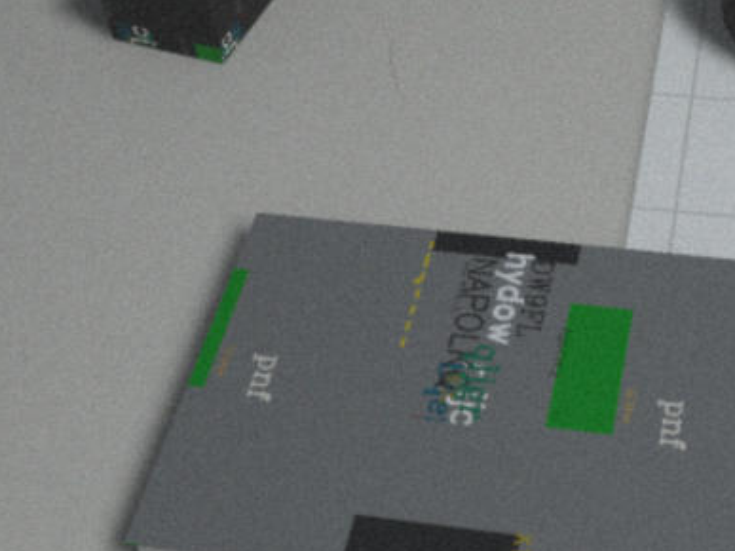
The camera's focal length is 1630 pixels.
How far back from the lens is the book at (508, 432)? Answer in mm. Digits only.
436
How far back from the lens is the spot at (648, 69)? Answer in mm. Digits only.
548
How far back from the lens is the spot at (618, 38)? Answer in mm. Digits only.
560
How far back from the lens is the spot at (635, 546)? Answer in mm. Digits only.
407
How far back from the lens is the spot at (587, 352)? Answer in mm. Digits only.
451
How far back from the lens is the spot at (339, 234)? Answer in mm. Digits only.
493
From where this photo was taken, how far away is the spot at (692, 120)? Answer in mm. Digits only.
526
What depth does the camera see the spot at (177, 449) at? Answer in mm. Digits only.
445
